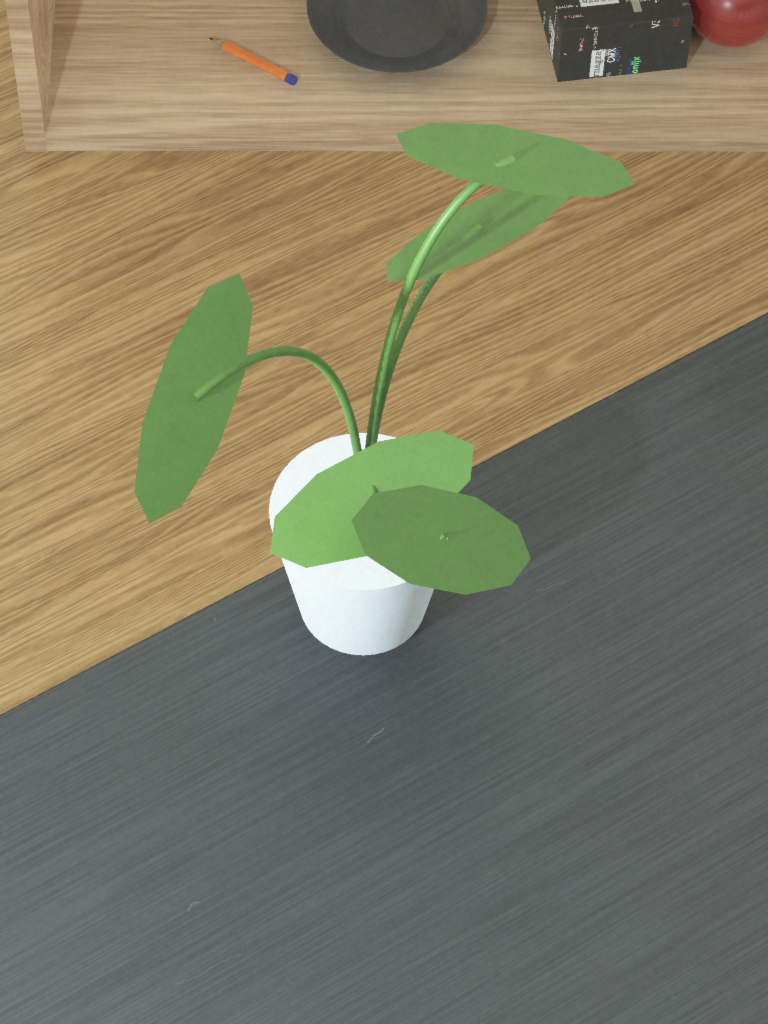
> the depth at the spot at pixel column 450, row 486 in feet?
Roughly 3.9 feet
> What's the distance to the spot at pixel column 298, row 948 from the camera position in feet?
Roughly 4.0 feet
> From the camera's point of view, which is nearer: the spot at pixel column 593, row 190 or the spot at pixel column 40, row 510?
The spot at pixel column 593, row 190
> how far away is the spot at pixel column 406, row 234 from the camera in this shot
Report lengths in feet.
Roughly 7.8 feet
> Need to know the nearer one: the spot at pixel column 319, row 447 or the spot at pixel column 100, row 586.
The spot at pixel column 319, row 447
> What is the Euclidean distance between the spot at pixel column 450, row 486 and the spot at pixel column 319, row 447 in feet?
Roughly 0.4 feet
